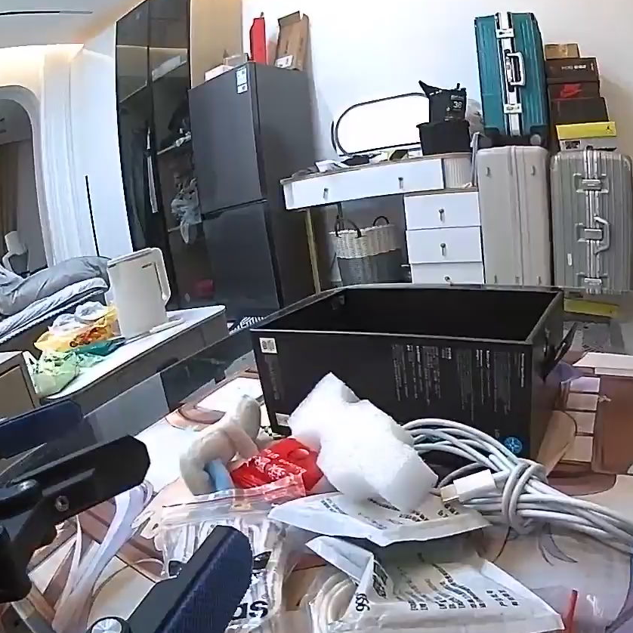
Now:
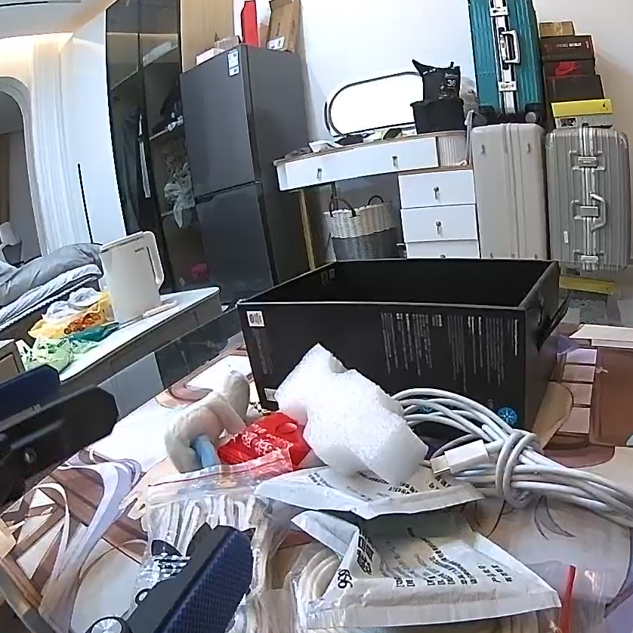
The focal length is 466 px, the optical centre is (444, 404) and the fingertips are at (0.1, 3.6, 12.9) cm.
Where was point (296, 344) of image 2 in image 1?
[308, 372]
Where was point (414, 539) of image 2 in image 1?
[424, 564]
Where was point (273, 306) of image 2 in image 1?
[285, 333]
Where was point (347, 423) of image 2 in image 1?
[360, 452]
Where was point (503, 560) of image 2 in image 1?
[509, 585]
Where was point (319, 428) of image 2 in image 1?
[333, 456]
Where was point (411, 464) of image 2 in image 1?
[421, 492]
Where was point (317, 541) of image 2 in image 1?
[332, 565]
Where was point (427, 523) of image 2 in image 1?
[436, 550]
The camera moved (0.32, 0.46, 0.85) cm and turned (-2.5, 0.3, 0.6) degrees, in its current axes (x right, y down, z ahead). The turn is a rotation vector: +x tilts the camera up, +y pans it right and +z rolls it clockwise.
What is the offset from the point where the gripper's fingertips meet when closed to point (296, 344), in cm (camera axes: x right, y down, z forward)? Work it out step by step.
Same point in image 1: (308, 372)
Lens distortion: small
Corrected for the turn = (308, 372) rotated by (2.5, -0.3, -0.6) degrees = (304, 353)
Shift in y = 353 - 344 = 9 px, too small to triangulate
Estimated depth: about 26.0 cm
Right of the camera: about -8.6 cm
Down from the camera: about -3.5 cm
Offset = (right, down, depth) - fingertips = (-8.6, -3.5, 26.0) - (0.1, 3.6, 12.9) = (-8.7, -7.1, 13.1) cm
Between the fingers? no
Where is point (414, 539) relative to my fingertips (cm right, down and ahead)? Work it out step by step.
Same point in image 1: (424, 564)
Lens distortion: small
Corrected for the turn = (424, 564) rotated by (2.5, -0.3, -0.6) degrees = (423, 542)
Shift in x = 423 - 414 = 9 px, too small to triangulate
Estimated depth: about 16.0 cm
Right of the camera: about -1.1 cm
Down from the camera: about 4.8 cm
Offset = (right, down, depth) - fingertips = (-1.1, 4.8, 16.0) - (0.1, 3.6, 12.9) = (-1.2, 1.2, 3.1) cm
Between the fingers? no
